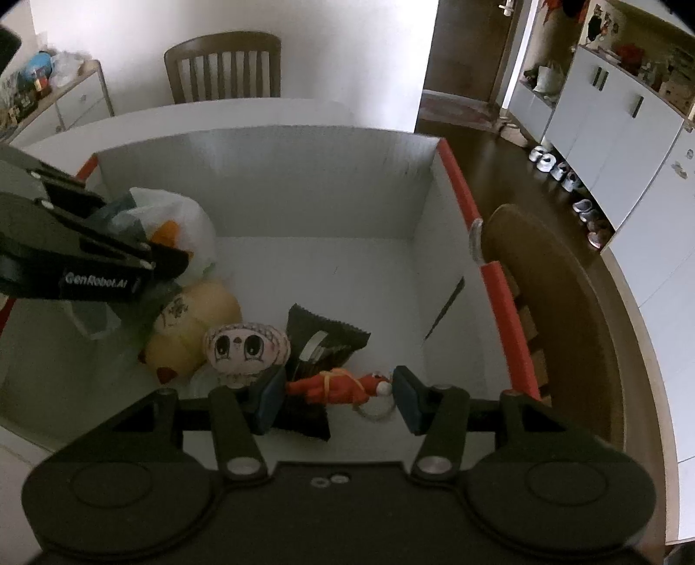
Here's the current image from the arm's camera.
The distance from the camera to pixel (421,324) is 227 mm.
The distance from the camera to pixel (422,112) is 1861 mm.
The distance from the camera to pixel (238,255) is 250 mm.
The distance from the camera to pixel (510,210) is 301 mm.
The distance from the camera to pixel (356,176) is 216 mm.
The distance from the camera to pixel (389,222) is 252 mm.
